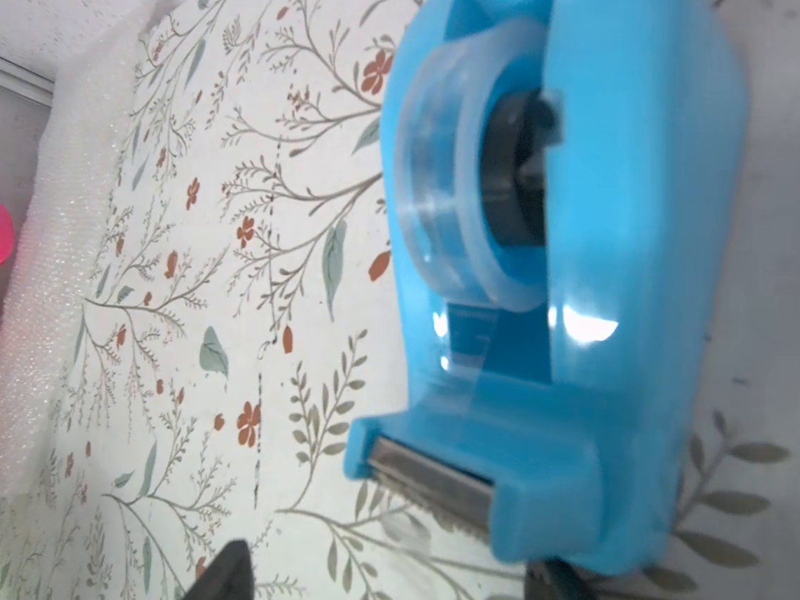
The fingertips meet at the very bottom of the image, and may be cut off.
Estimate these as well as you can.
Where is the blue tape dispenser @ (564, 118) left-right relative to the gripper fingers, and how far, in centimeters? 2.5 cm to the right to line up with the blue tape dispenser @ (564, 118).
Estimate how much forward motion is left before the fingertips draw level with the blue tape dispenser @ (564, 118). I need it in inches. Estimated 0.4 in.
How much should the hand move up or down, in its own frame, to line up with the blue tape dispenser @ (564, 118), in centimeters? The gripper's vertical error to the blue tape dispenser @ (564, 118), expressed in its own frame, is 8.0 cm up.
